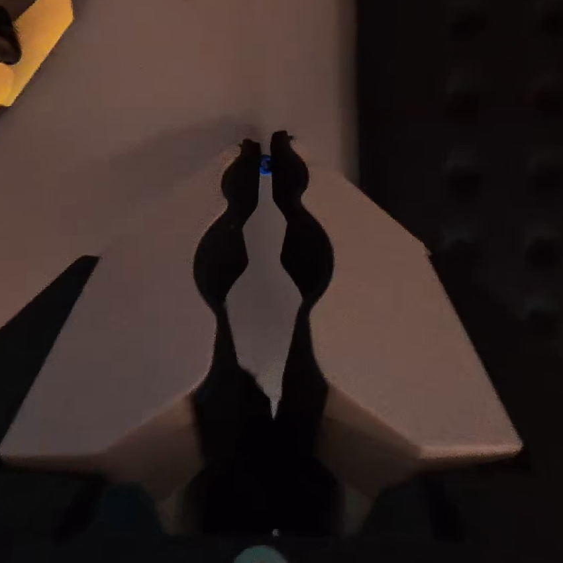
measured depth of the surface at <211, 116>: 163 millimeters
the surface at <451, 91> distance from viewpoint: 143 millimeters
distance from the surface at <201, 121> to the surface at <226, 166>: 51 millimeters
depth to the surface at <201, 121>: 163 millimeters
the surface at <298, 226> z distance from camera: 109 millimeters
